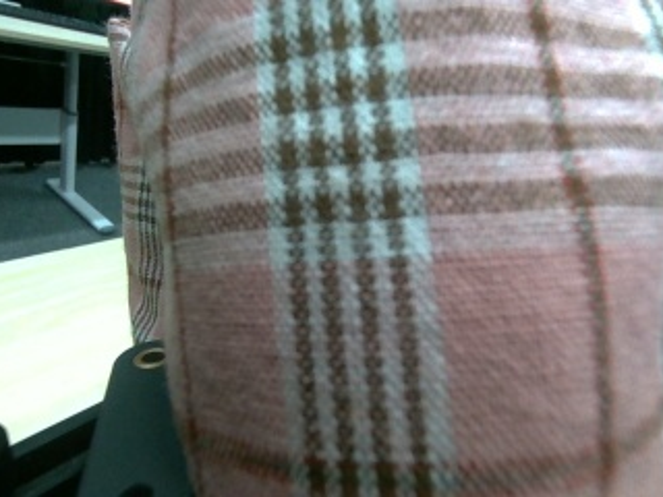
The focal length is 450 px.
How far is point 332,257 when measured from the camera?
4.2cm

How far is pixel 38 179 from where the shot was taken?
210.9cm

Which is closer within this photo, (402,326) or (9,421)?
(402,326)

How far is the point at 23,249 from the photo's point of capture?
1.603m

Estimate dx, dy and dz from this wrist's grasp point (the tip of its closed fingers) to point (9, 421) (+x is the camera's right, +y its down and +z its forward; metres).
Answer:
(-0.233, 0.113, 0.194)

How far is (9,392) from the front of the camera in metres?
0.327

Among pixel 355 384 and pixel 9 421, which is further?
pixel 9 421

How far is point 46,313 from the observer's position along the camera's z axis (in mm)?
406

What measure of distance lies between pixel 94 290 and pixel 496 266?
0.489 metres

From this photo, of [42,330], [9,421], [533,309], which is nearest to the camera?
[533,309]

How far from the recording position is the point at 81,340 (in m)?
0.391

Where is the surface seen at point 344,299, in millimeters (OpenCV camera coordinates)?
(1, 5, 41)

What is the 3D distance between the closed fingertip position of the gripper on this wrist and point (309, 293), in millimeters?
72

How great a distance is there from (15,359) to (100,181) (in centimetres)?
219.8

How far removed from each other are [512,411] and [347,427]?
0.048 ft

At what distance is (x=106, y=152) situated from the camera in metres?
2.455

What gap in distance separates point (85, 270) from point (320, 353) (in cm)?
51.0

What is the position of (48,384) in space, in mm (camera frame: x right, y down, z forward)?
(-219, 105, 343)

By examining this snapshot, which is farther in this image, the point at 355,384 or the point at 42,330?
the point at 42,330

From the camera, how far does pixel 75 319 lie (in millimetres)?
410

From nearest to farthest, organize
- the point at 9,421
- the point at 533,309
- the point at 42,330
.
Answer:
1. the point at 533,309
2. the point at 9,421
3. the point at 42,330

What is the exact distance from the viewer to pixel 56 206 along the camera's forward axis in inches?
76.48

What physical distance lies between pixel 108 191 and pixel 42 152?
1.364ft

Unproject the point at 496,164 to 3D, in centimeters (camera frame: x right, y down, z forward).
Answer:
(1.5, -0.8, 4.0)

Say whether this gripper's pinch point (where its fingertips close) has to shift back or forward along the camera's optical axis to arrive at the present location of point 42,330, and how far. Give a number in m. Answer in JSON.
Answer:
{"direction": "forward", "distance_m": 0.273}
